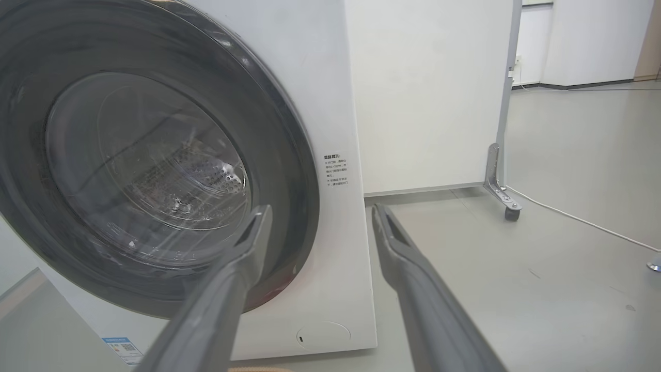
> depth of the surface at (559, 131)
157.7 cm
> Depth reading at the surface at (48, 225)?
39.1 cm
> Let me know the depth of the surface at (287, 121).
31.2 cm
